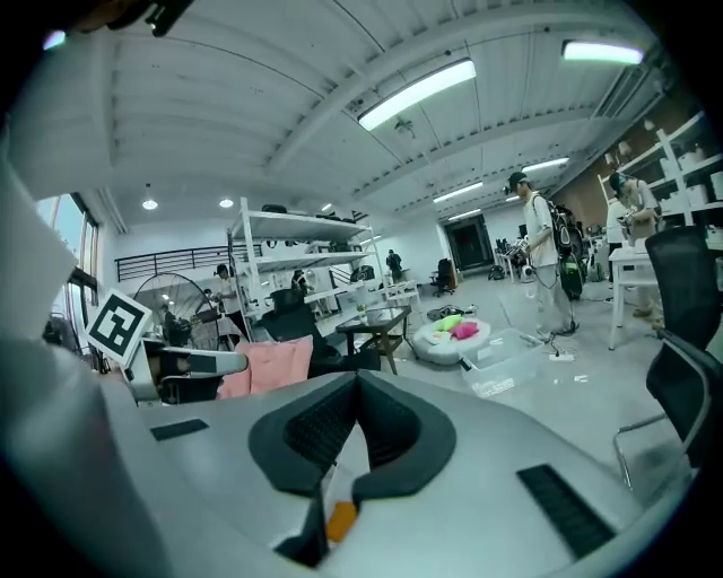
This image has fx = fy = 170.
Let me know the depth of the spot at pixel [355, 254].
Maybe 2339mm.
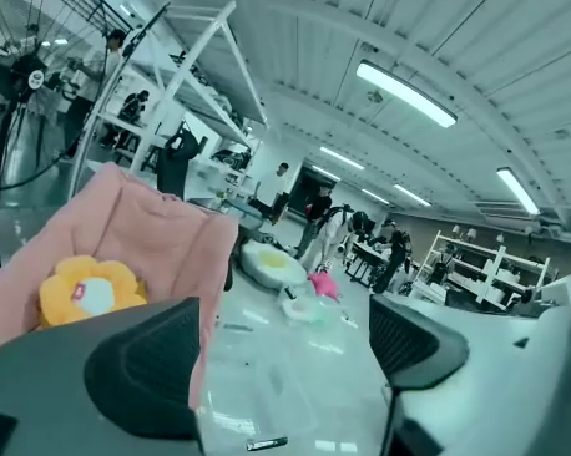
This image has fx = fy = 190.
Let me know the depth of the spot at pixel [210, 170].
Maybe 2384mm.
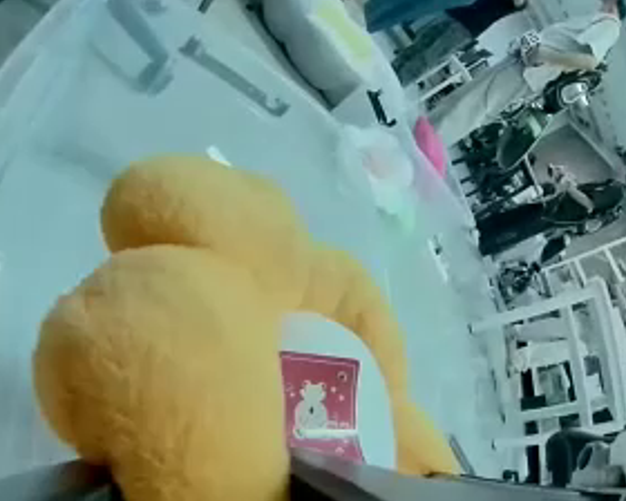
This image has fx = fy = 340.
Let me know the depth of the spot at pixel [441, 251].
Maybe 1917mm.
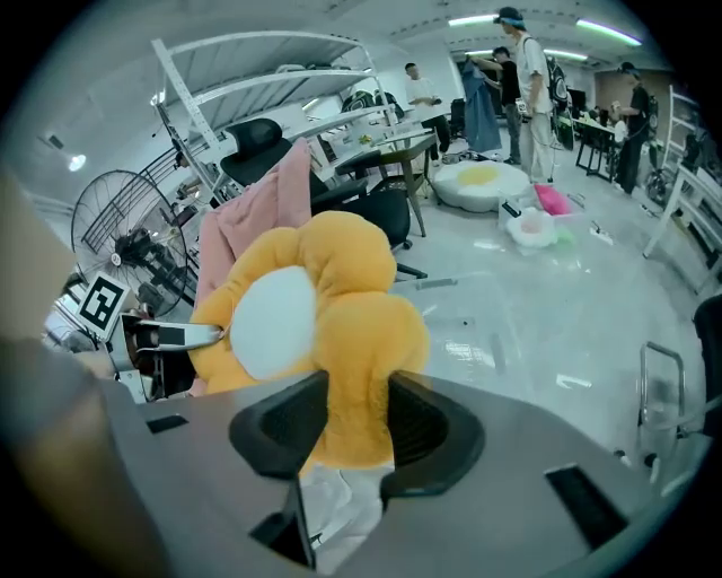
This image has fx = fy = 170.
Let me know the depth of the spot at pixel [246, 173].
Maybe 558mm.
